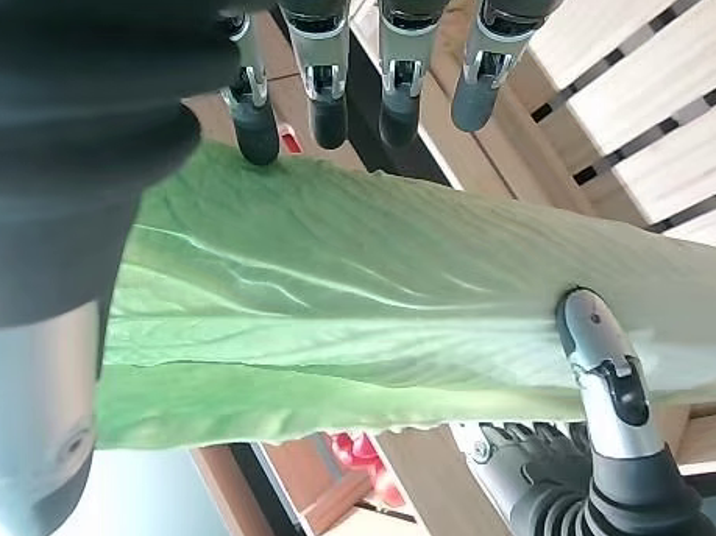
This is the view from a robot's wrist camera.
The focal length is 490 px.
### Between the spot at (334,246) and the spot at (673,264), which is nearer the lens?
spot at (334,246)

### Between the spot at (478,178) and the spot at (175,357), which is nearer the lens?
spot at (175,357)

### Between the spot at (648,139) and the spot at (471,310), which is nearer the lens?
spot at (471,310)

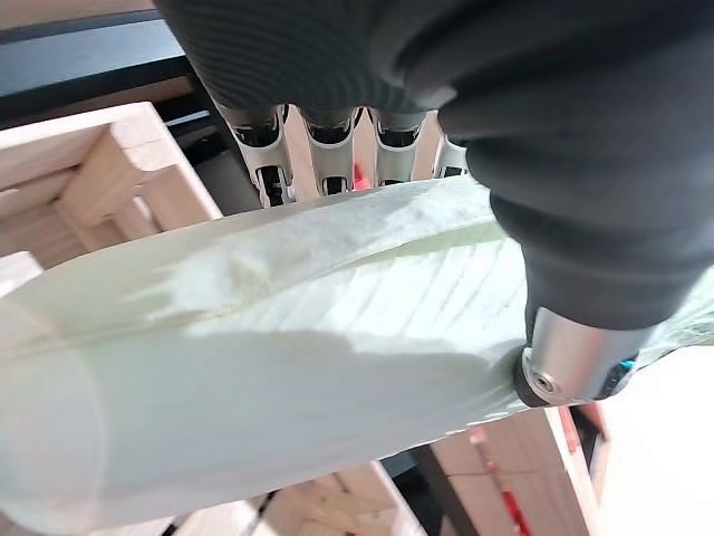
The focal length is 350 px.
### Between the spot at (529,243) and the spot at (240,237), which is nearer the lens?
spot at (529,243)

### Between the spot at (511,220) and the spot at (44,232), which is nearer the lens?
spot at (511,220)

